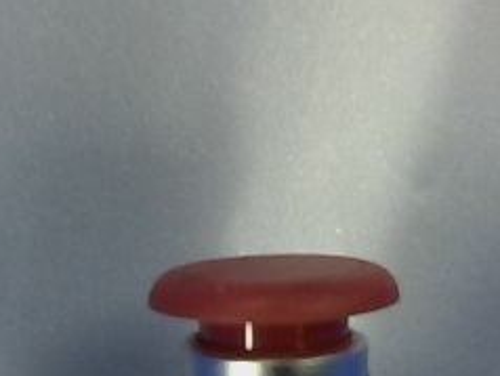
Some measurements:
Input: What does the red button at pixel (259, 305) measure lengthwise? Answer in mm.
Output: 39
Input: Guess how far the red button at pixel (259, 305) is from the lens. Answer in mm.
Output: 152
